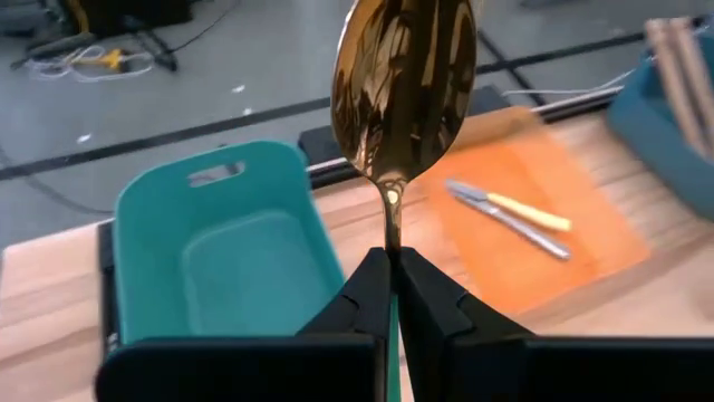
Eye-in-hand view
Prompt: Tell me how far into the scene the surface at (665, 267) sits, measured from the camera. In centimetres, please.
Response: 46.9cm

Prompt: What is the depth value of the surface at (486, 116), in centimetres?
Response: 51.8cm

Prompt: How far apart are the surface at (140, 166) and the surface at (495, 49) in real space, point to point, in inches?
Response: 78.8in

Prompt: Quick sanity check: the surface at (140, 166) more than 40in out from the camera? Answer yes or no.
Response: yes

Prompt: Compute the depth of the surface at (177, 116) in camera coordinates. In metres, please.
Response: 1.705m

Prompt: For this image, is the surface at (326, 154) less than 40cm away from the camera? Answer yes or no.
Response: no

